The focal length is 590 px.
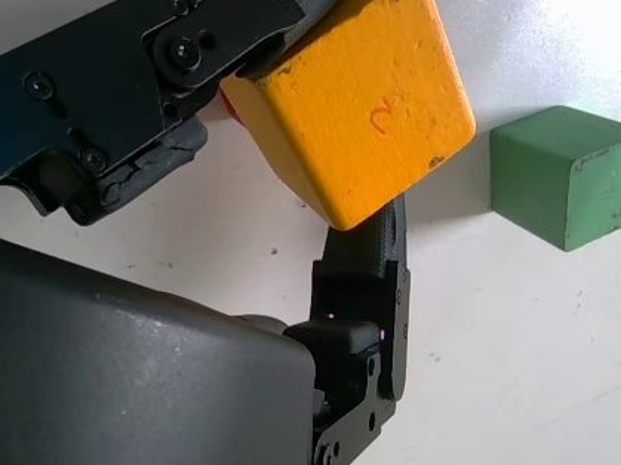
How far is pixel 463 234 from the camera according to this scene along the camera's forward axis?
304 mm

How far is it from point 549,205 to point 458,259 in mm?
59

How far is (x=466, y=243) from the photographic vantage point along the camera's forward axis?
0.307 m

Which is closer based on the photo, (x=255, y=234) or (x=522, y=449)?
(x=255, y=234)

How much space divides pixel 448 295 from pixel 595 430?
19.8cm

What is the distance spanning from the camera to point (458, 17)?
0.252 metres

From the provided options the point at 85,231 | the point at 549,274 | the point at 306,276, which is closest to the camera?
the point at 85,231

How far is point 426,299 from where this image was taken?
0.311 m

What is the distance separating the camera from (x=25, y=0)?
178 millimetres

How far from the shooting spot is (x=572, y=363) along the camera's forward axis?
0.386m

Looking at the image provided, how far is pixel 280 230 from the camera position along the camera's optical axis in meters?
0.256

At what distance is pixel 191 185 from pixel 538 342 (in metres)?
0.242

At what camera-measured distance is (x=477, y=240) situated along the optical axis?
31.0 centimetres

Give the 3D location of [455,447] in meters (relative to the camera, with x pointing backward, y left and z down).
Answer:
(-0.371, -0.088, 0.132)

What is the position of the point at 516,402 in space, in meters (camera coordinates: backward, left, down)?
(-0.377, -0.127, 0.105)

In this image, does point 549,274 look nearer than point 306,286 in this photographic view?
No

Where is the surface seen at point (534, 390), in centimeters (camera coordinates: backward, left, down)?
(-38.0, -13.9, 9.9)

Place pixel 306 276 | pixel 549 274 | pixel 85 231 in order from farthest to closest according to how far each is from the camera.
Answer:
pixel 549 274 > pixel 306 276 > pixel 85 231

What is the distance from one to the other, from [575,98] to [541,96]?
23 millimetres

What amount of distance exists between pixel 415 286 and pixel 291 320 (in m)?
0.069

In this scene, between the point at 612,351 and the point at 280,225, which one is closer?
the point at 280,225

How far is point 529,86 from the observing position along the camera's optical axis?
28.5 cm

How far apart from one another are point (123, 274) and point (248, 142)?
0.074 meters
